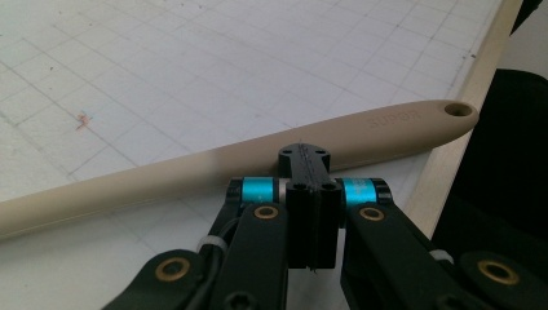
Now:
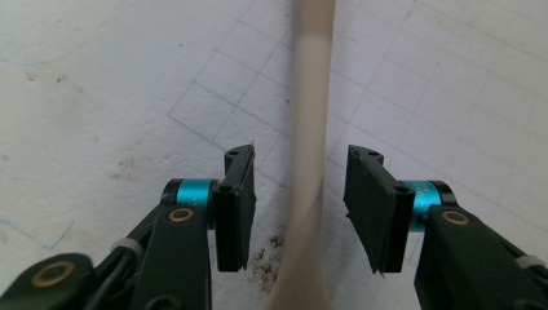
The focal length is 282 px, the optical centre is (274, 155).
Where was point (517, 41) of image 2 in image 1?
[254, 44]
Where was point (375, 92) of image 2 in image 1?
[123, 66]
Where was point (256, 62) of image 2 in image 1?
[47, 47]
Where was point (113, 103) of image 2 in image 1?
out of view
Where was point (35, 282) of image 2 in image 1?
on the gripper
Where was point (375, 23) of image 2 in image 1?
[151, 31]
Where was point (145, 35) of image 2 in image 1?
out of view
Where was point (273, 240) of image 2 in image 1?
out of view
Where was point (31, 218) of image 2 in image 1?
out of view
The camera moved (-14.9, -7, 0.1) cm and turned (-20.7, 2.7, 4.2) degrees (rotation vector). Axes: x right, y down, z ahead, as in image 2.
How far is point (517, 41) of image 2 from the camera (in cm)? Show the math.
Same point in image 1: (254, 44)
Lens distortion: small
Without the rotation = (254, 44) rotated by (20.7, -2.7, -4.2) degrees = (219, -99)
Disparity in x = 219 - 517 = -298 px
Pixels from centre = 219 - 274 = -55 px
Depth = (focal length · move right - pixels from centre · move ahead) / disparity = (282 · (-14.9) - (-55) · 0.1) / (-298) = (-4201.8 - (-5.5)) / (-298) = -4196.3 / (-298) = 14.1 cm
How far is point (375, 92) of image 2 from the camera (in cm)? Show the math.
Same point in image 1: (123, 66)
Lens distortion: small
Without the rotation = (123, 66) rotated by (20.7, -2.7, -4.2) degrees = (59, -56)
Disparity in x = 59 - 375 = -316 px
Pixels from centre = 59 - 274 = -215 px
Depth = (focal length · move right - pixels from centre · move ahead) / disparity = (282 · (-14.9) - (-215) · 0.1) / (-316) = (-4201.8 - (-21.5)) / (-316) = -4180.3 / (-316) = 13.2 cm
